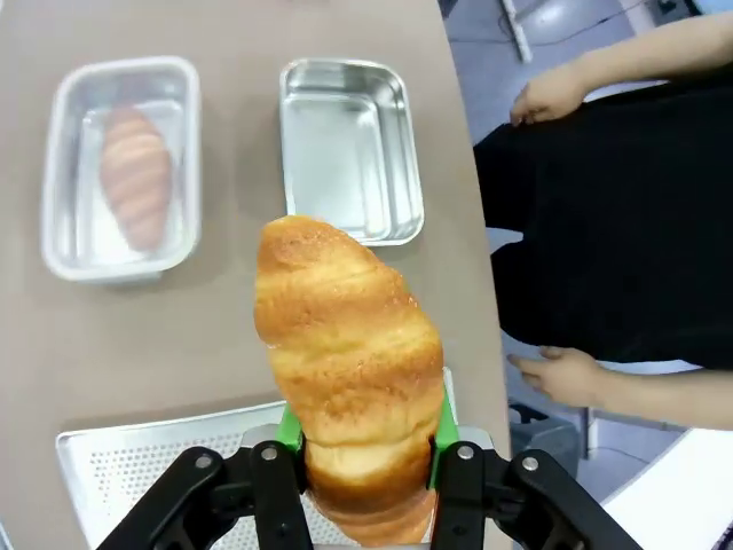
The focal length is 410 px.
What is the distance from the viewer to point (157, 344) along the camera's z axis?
340 millimetres

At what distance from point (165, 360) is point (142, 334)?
32 millimetres

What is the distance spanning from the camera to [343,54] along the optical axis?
431mm

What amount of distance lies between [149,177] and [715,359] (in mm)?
643

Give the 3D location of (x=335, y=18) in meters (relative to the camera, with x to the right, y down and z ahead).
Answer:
(-0.039, -0.319, 0.431)

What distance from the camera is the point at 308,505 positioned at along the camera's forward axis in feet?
1.237

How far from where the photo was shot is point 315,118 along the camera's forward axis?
41.0cm

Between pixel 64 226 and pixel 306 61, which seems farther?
pixel 306 61

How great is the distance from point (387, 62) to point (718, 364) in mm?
557

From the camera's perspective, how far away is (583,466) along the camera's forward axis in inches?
66.51

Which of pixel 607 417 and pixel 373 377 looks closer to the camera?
pixel 373 377

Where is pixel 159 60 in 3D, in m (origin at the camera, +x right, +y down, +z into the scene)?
(-0.184, -0.198, 0.299)

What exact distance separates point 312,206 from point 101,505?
36.8 cm

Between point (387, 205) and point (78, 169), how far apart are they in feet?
1.034

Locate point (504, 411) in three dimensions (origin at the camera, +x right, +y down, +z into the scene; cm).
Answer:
(16.7, 15.7, 47.2)

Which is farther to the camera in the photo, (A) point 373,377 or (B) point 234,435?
(B) point 234,435

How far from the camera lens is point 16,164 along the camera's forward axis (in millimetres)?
293

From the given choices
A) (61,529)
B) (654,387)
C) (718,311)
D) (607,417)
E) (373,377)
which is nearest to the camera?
(373,377)

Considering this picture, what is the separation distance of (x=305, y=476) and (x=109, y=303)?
309 millimetres

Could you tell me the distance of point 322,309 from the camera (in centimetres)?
10.5

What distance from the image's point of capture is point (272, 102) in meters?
0.396

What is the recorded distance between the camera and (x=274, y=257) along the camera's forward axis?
110 mm

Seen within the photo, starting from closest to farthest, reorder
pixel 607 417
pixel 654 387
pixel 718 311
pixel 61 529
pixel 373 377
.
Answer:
pixel 373 377, pixel 61 529, pixel 718 311, pixel 654 387, pixel 607 417
